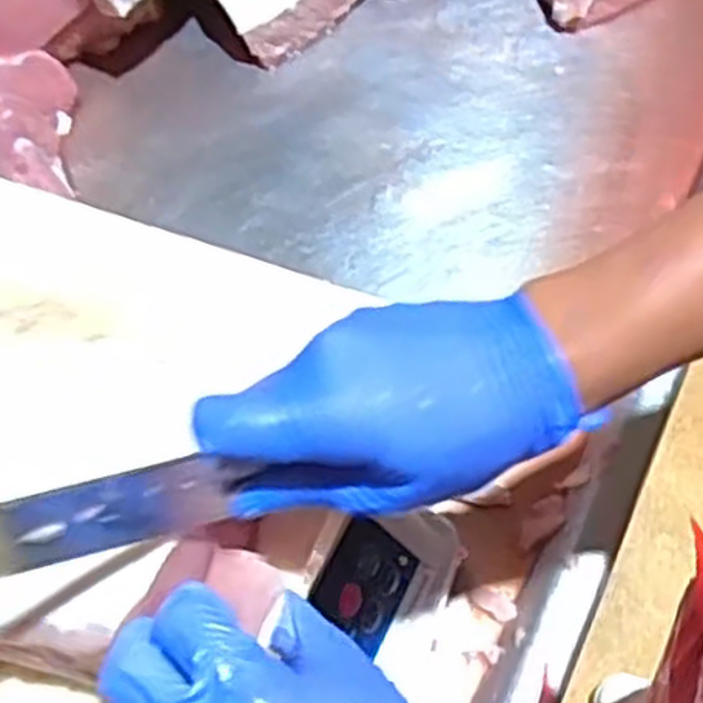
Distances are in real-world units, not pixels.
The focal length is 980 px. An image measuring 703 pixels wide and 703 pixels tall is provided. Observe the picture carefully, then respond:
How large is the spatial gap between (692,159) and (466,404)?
0.49m

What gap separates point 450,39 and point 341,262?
0.24m

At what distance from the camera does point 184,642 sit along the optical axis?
0.34 meters

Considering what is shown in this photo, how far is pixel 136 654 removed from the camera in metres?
0.34

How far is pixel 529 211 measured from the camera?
0.74 metres

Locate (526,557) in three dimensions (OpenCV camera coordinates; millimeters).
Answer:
(111, 130, 603)

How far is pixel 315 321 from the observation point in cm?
48.8

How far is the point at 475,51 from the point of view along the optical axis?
82.8cm

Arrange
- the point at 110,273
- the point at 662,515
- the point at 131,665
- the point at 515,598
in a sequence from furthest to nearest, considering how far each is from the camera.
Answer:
the point at 662,515
the point at 515,598
the point at 110,273
the point at 131,665

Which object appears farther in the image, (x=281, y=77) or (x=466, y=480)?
(x=281, y=77)

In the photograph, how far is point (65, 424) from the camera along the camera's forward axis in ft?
1.59

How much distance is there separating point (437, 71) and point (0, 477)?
50.5cm

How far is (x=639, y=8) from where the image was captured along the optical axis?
2.690 feet

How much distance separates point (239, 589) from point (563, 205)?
450mm

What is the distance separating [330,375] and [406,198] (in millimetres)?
430

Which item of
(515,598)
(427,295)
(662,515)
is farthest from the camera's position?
(662,515)

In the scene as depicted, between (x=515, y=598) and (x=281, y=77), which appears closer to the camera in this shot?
(x=515, y=598)

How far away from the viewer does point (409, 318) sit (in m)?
0.37

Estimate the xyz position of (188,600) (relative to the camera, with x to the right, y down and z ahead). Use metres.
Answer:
(-0.055, 0.087, 0.350)

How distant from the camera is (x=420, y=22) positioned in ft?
2.79

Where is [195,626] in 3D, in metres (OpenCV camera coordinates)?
(-0.051, 0.093, 0.339)

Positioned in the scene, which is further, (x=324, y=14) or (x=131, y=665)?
(x=324, y=14)

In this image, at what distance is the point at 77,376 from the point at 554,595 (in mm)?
296
